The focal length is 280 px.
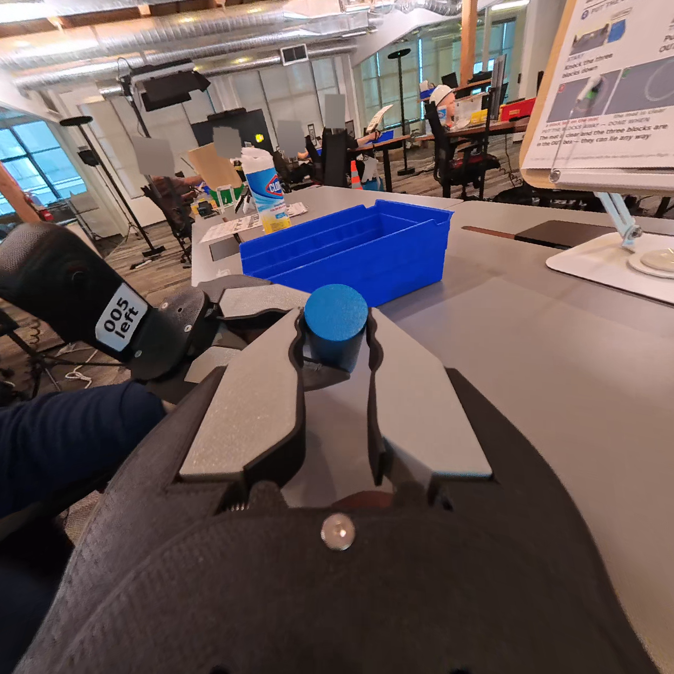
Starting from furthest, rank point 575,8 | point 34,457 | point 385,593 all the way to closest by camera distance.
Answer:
point 575,8, point 34,457, point 385,593

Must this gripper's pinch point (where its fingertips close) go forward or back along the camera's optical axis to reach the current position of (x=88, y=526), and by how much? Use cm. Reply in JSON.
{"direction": "back", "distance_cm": 9.9}

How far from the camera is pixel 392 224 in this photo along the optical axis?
0.527 meters

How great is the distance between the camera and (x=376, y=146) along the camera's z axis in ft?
12.738

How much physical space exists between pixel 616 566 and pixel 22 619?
41.3 centimetres

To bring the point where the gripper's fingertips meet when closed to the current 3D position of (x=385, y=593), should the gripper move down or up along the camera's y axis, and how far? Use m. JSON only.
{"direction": "down", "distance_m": 0.053}

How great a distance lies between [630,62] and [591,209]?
207.2 cm

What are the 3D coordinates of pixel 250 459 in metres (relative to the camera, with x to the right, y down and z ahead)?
(-0.020, 0.028, 0.065)

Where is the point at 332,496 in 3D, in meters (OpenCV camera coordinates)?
(-0.003, 0.121, 0.215)

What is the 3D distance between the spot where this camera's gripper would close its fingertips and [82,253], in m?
0.142

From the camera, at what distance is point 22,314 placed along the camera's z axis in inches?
138.38

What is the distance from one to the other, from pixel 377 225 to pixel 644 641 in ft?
1.865

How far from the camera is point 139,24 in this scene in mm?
4174

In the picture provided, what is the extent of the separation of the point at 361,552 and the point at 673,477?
0.834 feet

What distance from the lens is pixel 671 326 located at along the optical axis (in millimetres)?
278

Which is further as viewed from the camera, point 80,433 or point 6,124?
point 6,124

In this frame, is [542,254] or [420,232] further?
[542,254]

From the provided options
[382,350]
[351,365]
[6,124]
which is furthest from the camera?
[6,124]

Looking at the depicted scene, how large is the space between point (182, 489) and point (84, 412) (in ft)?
1.051

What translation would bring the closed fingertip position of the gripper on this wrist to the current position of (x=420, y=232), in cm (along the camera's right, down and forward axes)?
(11.2, -12.5, 22.6)

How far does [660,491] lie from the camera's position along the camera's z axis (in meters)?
0.176

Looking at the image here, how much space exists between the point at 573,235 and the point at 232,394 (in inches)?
24.40

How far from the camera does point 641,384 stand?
0.774 ft

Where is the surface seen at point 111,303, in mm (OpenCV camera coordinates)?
(-141, -21, 177)

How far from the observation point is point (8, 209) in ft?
13.075

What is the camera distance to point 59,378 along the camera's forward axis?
2.062 meters

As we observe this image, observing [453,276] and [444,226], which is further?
[453,276]
